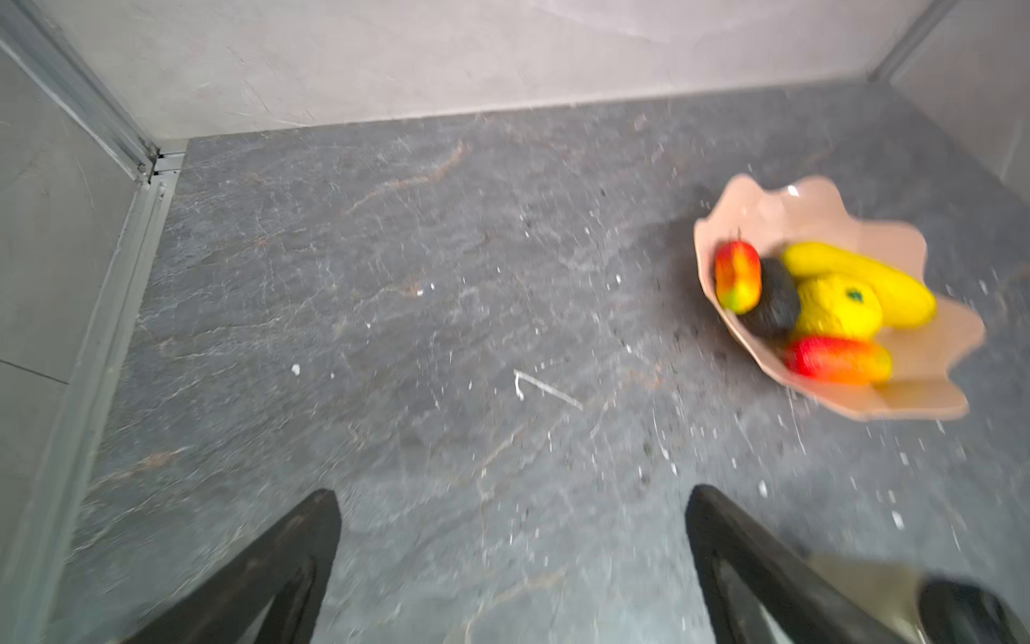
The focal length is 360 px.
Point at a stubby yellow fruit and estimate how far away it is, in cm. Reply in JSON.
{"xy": [842, 312], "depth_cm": 32.9}
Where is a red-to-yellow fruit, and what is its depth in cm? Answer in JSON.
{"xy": [738, 264], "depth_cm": 34.5}
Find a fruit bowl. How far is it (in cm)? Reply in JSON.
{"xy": [799, 213], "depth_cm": 40.9}
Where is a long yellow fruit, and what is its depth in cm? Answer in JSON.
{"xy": [906, 298], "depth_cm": 33.8}
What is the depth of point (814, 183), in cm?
39.9
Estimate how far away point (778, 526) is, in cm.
29.4
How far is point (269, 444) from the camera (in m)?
0.304
